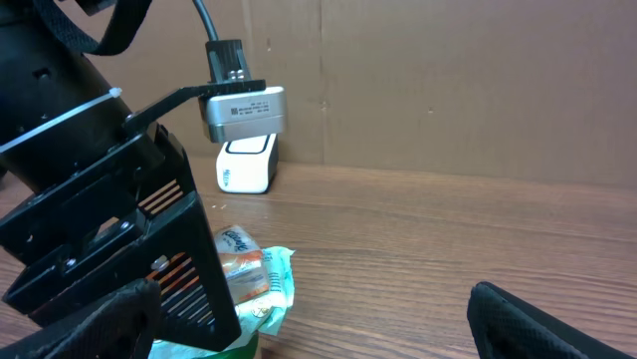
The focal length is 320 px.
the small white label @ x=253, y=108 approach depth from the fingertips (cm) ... 8.5
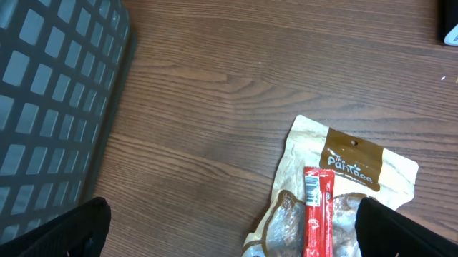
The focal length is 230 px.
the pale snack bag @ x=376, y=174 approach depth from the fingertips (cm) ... 14.7
